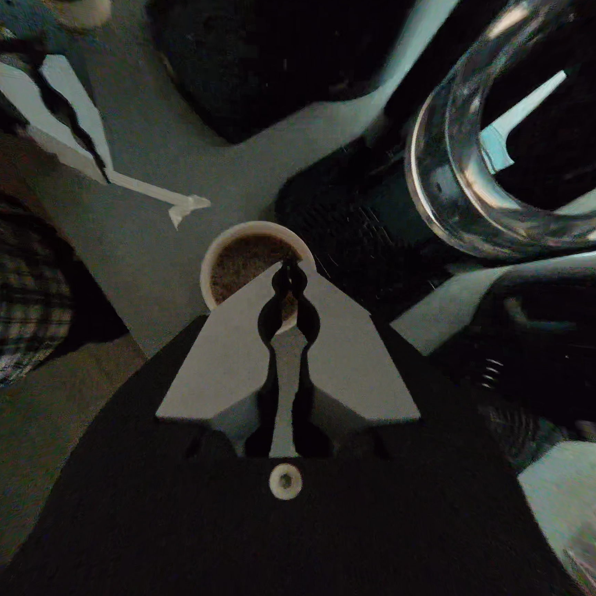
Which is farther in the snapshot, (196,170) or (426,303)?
(426,303)

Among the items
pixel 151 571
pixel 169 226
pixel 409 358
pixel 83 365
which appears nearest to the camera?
pixel 151 571

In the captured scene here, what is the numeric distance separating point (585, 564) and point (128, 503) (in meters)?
0.589

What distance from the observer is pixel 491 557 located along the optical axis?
43 mm

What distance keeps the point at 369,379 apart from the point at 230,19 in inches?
16.72

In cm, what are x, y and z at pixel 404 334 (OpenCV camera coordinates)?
(13.3, 4.5, 35.2)

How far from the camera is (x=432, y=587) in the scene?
0.041 m

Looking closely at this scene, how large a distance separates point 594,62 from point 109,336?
72.5cm

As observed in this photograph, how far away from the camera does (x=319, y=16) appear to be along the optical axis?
1.061 feet

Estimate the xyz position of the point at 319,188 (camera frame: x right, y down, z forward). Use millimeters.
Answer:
(24, -127, 319)

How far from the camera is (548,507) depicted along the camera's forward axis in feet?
1.238

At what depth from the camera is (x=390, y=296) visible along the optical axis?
330 millimetres

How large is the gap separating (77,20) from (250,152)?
0.749 ft

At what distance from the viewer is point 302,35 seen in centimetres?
32.0

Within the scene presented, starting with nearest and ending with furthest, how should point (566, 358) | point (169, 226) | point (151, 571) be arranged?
point (151, 571)
point (169, 226)
point (566, 358)

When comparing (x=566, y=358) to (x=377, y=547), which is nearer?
(x=377, y=547)

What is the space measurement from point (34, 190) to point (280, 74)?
30.2 centimetres

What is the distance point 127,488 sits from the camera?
0.048 meters

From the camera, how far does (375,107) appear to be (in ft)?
1.157

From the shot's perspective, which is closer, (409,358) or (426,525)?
(426,525)

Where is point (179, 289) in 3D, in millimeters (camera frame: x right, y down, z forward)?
(-134, -10, 309)

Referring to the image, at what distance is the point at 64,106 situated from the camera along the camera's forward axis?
236 mm

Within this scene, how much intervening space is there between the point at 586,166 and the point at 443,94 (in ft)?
0.203
